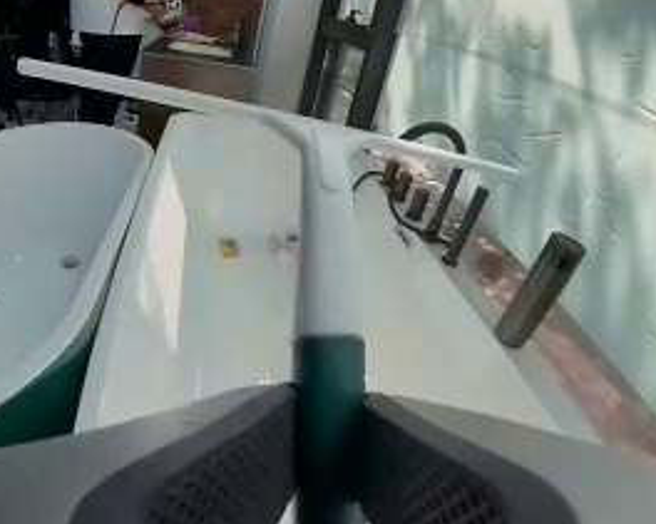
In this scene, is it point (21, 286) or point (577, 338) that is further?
point (21, 286)

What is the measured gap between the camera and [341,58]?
1.96m

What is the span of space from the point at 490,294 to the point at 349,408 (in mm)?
756

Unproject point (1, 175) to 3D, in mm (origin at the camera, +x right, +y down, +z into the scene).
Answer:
(-1062, -243, 974)

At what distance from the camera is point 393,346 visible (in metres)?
0.66

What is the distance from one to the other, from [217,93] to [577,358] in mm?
1481

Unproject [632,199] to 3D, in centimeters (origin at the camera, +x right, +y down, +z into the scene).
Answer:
(55.3, -9.6, 55.9)

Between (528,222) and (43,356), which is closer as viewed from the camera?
(43,356)

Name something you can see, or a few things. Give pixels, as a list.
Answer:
- squeegee (311, 222)

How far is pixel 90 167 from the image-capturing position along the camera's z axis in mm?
1120

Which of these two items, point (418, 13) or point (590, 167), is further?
point (418, 13)

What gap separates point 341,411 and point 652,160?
727mm

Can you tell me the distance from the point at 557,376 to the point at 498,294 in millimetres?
219

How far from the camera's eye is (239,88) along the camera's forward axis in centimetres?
139.4

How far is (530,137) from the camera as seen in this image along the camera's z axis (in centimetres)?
77.6

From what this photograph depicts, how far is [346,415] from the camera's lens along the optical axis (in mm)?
108

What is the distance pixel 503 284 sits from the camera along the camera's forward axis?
80.6 centimetres

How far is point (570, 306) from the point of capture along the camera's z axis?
2.297 feet
